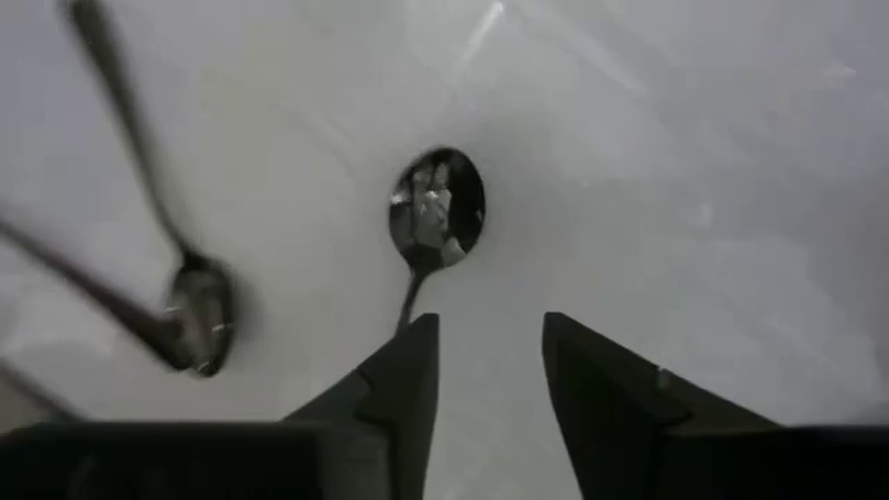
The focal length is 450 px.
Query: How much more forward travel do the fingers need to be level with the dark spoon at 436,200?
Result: 7.7 centimeters
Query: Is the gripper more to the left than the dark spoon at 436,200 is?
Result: No
